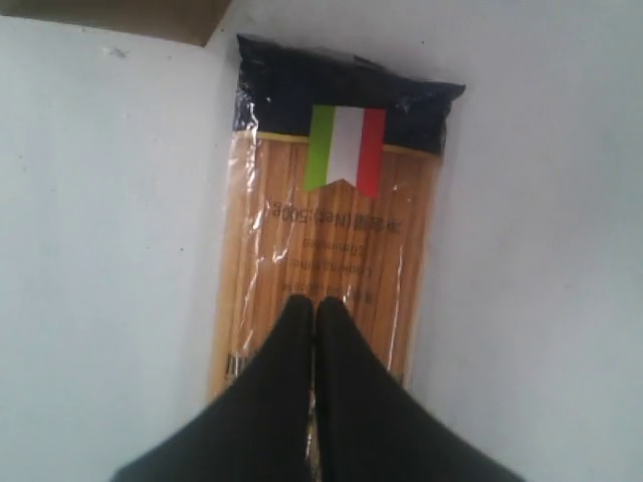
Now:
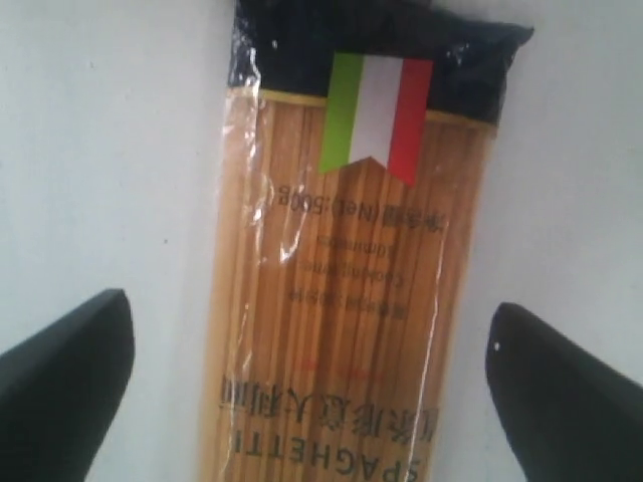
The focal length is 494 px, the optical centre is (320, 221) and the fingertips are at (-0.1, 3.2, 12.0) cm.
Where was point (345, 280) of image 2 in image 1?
[326, 273]
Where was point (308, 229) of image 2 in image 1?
[296, 234]
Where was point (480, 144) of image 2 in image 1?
[429, 169]
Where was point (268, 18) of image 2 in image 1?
[263, 81]
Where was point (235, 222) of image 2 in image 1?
[238, 232]
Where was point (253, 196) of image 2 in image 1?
[253, 210]
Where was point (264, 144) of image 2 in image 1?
[261, 171]
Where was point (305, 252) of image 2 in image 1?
[294, 252]
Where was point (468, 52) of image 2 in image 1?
[413, 104]
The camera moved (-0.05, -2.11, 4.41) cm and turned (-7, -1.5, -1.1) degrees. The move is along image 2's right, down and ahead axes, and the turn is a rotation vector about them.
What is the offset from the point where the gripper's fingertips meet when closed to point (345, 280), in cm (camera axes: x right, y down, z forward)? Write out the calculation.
Match in image 1: (326, 273)
Lens distortion: small
With the camera's turn undone = (326, 273) rotated by (7, 1.5, 1.1) degrees = (338, 213)
Shift in y = 213 - 280 = -67 px
Pixels from centre = 213 - 221 = -8 px
Depth = (focal length · move down - pixels from centre · move ahead) / shift = (494 · (-2.11) - (-8) · 4.41) / (-67) = (-1042.34 - (-35.28)) / (-67) = -1007.06 / (-67) = 15.0 cm
Right of the camera = (x - centre x) · depth / focal length = (345 - 320) · 15.0 / 494 = 0.8 cm
Down from the camera = (y - centre y) · depth / focal length = (280 - 221) · 15.0 / 494 = 1.8 cm
Offset = (right, down, depth) - fingertips = (0.8, 1.8, 15.0) - (-0.1, 3.2, 12.0) = (0.9, -1.4, 3.0) cm
Between the fingers? no
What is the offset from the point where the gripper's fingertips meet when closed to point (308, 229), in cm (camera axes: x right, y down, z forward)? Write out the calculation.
Match in image 1: (296, 234)
Lens distortion: small
With the camera's turn undone = (296, 234) rotated by (7, 1.5, 1.1) degrees = (309, 173)
Shift in y = 173 - 229 = -56 px
Pixels from centre = 173 - 221 = -48 px
Depth = (focal length · move down - pixels from centre · move ahead) / shift = (494 · (-2.11) - (-48) · 4.41) / (-56) = (-1042.34 - (-211.68)) / (-56) = -830.66 / (-56) = 14.8 cm
Right of the camera = (x - centre x) · depth / focal length = (308 - 320) · 14.8 / 494 = -0.4 cm
Down from the camera = (y - centre y) · depth / focal length = (229 - 221) · 14.8 / 494 = 0.2 cm
Offset = (right, down, depth) - fingertips = (-0.4, 0.2, 14.8) - (-0.1, 3.2, 12.0) = (-0.3, -3.0, 2.8) cm
Between the fingers? no
